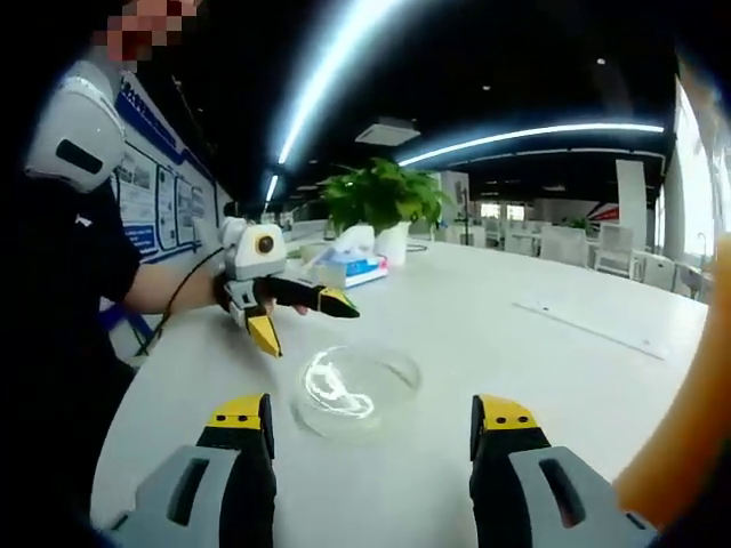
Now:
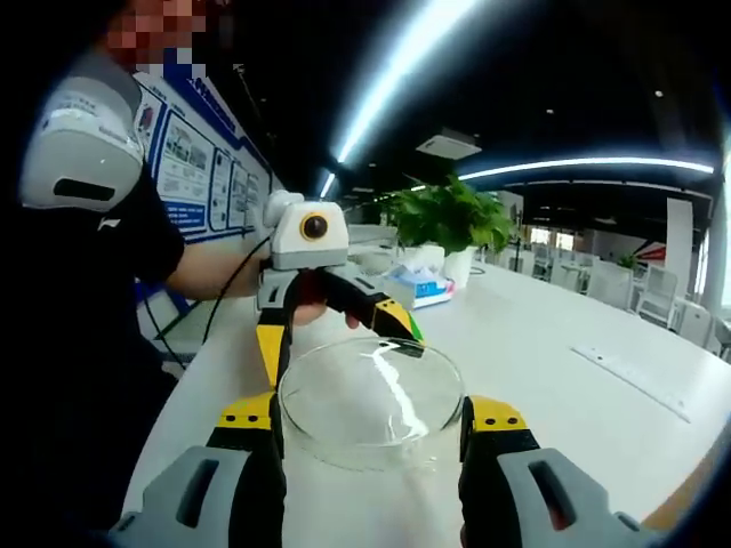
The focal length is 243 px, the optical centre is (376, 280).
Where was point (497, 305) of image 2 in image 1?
[436, 275]
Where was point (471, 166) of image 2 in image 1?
[412, 150]
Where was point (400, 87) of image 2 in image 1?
[334, 81]
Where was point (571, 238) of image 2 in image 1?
[522, 208]
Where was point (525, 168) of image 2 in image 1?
[467, 146]
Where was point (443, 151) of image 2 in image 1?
[382, 139]
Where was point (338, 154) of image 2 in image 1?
[278, 155]
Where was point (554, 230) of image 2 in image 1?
[504, 203]
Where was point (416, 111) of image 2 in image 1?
[352, 103]
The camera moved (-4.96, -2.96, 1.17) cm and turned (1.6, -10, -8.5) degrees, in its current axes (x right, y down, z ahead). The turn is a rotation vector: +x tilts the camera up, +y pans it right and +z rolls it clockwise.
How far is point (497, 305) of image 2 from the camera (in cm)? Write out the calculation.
Same point in image 1: (436, 275)
Lens distortion: too large to triangulate
Depth by eye: about 54.2 cm
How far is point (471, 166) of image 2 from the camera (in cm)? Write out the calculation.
Same point in image 1: (412, 150)
Lens distortion: too large to triangulate
Depth by eye: about 445.2 cm
